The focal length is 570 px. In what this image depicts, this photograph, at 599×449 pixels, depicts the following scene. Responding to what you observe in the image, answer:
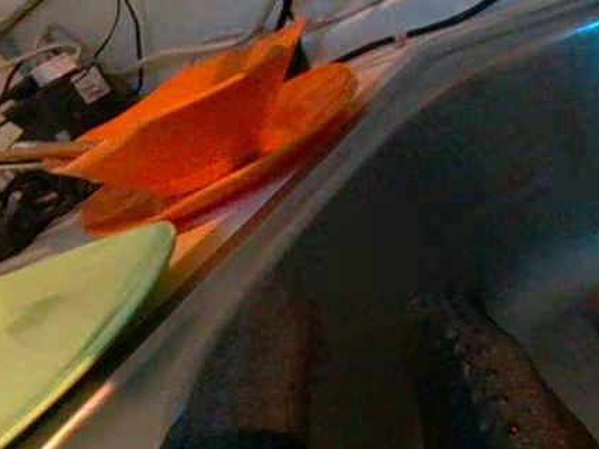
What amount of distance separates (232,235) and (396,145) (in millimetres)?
114

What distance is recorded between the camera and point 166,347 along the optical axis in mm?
224

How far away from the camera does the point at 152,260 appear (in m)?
0.272

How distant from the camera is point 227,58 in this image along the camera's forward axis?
0.472m

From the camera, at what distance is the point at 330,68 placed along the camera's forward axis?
43.4cm

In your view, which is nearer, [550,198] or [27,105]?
[550,198]

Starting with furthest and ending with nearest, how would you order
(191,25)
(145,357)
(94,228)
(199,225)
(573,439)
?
(191,25), (94,228), (199,225), (145,357), (573,439)

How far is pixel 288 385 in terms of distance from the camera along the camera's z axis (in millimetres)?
70

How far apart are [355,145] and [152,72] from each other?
0.443 m

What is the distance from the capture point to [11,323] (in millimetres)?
332

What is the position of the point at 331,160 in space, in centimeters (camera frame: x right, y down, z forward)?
(2.0, -3.8, 33.1)

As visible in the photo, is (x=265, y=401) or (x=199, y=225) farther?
(x=199, y=225)

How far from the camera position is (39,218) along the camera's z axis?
1.930 feet

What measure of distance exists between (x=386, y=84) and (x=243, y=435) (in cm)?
37.0

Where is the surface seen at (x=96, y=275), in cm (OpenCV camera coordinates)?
(-11.3, 2.8, 31.3)

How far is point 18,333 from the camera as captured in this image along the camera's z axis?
12.19 inches

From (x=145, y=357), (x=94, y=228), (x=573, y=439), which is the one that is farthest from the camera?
(x=94, y=228)

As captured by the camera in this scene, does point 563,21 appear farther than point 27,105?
No

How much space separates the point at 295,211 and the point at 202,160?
102 mm

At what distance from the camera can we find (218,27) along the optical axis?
604 mm

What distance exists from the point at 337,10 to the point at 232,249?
0.334 meters

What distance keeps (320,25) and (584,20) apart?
10.56 inches

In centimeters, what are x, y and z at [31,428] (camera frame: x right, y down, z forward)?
(-9.5, 7.2, 19.6)
